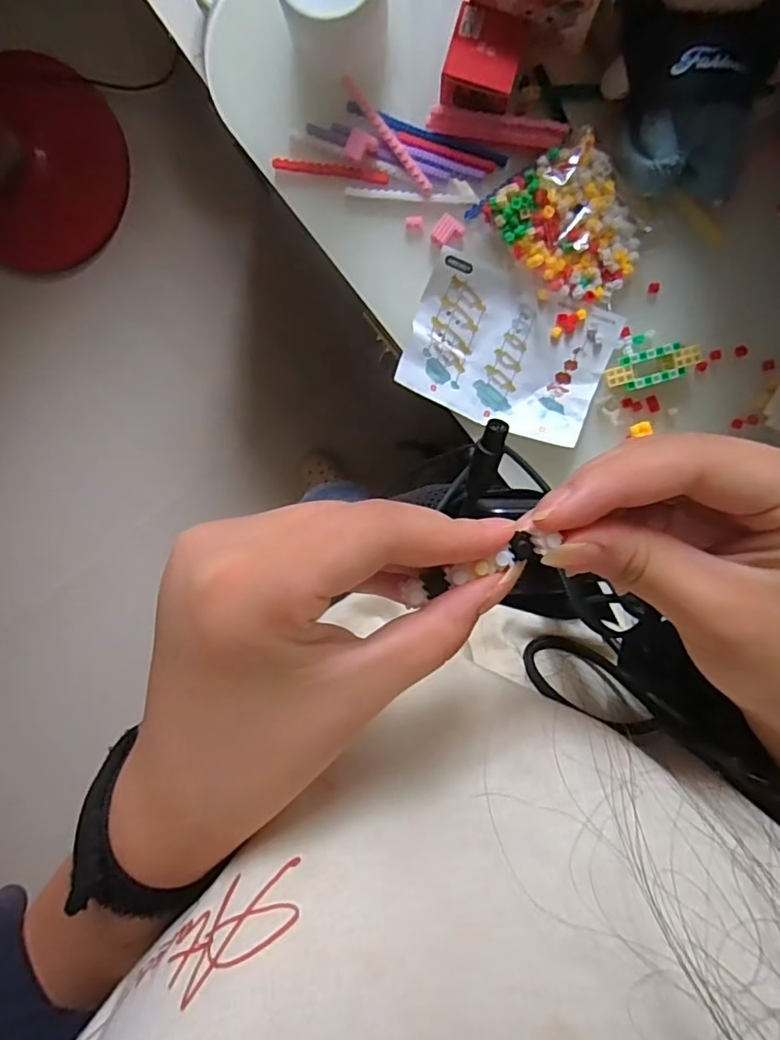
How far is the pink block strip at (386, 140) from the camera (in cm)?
44.8
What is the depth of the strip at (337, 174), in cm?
46.1
